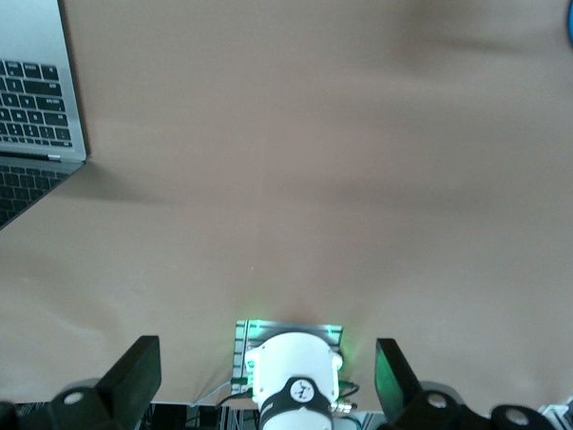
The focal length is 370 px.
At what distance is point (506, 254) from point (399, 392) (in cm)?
59.0

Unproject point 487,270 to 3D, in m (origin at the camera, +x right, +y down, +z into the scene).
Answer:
(0.344, 0.095, 0.618)

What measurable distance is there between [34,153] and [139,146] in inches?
5.26

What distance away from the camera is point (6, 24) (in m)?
0.402

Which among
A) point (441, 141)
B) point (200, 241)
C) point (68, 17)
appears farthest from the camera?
point (200, 241)

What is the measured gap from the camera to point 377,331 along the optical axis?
69.0 cm

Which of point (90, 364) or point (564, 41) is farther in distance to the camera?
point (90, 364)

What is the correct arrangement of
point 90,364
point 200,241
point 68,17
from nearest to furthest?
1. point 68,17
2. point 200,241
3. point 90,364

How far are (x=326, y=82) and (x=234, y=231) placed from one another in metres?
0.255

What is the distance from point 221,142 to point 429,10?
29.3 cm

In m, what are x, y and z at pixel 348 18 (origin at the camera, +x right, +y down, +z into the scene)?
(0.070, -0.224, 0.413)

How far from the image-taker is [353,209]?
54.8 centimetres

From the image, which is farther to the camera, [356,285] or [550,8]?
[356,285]

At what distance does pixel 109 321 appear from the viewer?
65.7 centimetres

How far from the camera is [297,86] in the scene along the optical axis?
452mm

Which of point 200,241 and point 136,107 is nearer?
point 136,107

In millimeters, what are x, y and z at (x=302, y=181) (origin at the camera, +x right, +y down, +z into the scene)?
(23, -48, 521)

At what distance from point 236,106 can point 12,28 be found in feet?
0.826

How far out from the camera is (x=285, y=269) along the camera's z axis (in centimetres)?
60.5

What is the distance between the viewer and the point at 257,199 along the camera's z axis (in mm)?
534

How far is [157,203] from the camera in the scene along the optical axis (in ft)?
1.750

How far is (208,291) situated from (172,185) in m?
0.203

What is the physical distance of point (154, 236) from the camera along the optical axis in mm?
564
